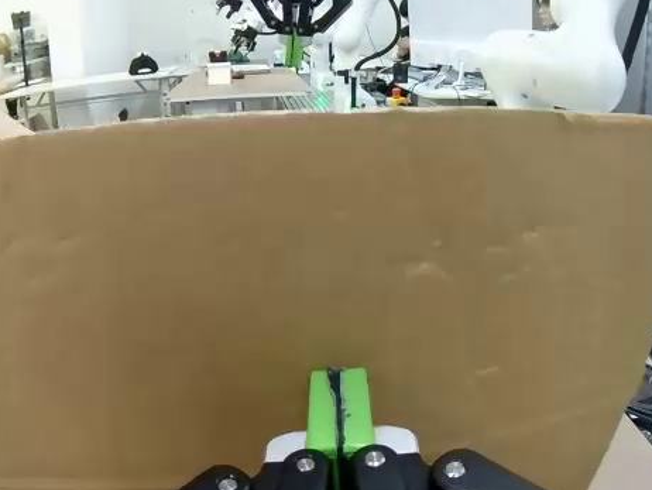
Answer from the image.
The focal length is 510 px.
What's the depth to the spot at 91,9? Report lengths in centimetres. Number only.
330.3
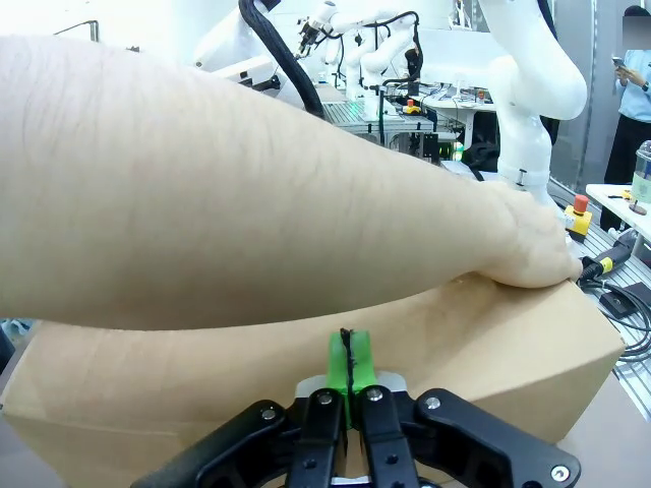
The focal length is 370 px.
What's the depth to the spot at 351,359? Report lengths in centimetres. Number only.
12.8
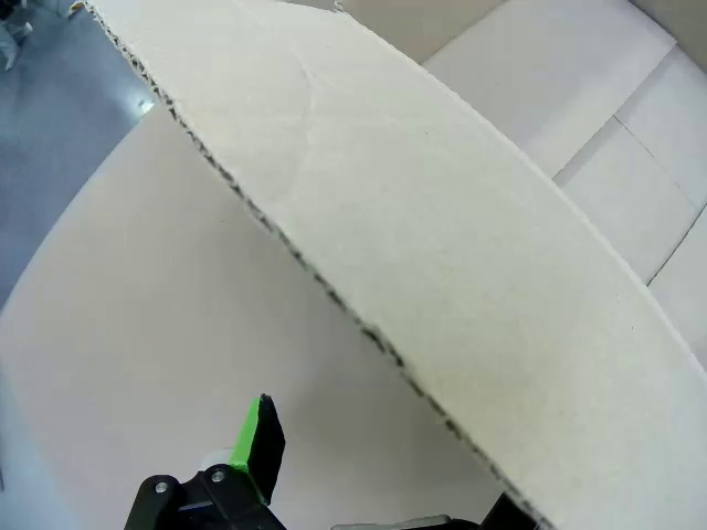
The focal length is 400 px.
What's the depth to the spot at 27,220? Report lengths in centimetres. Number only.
153.3
